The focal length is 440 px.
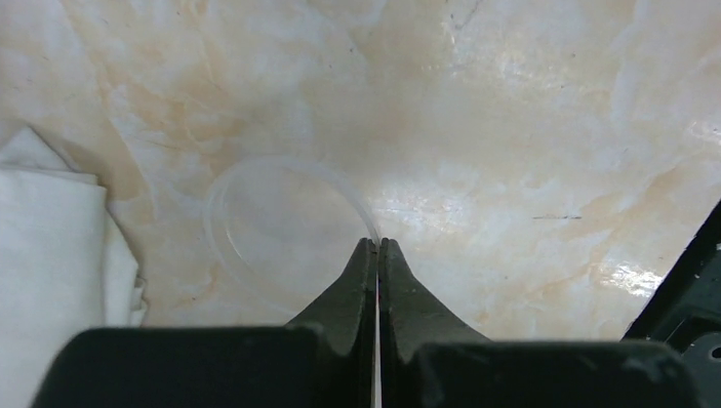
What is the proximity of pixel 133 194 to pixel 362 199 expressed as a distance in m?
0.096

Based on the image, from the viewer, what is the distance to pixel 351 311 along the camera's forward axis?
8.8 cm

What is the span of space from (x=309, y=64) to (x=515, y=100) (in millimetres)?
78

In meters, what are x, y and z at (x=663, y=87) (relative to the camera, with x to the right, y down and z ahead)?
(0.112, -0.043, 0.157)

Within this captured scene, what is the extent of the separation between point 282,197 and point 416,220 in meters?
0.057

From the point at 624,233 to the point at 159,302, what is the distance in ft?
0.691

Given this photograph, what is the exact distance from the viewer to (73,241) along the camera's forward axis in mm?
173

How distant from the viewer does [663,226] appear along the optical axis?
18.0cm

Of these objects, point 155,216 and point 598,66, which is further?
point 155,216

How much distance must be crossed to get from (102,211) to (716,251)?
0.843 feet

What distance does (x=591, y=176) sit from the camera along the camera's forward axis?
0.567 ft

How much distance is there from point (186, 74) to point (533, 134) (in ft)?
0.438

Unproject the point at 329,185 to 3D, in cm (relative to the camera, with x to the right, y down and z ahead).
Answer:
(-1.2, -0.8, 18.1)

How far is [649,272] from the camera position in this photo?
18.9cm

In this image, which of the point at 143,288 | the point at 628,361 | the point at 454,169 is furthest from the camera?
the point at 143,288

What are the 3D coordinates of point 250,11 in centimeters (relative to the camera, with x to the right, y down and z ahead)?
(-3.8, -6.8, 15.5)

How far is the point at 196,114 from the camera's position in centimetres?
17.3

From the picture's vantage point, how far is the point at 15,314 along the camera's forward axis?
6.54 inches

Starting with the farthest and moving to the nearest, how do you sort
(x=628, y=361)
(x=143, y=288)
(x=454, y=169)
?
(x=143, y=288), (x=454, y=169), (x=628, y=361)

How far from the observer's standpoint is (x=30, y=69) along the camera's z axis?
0.169m

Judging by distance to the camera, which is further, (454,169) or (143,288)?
(143,288)

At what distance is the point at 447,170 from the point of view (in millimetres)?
176

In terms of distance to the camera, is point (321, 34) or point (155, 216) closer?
point (321, 34)
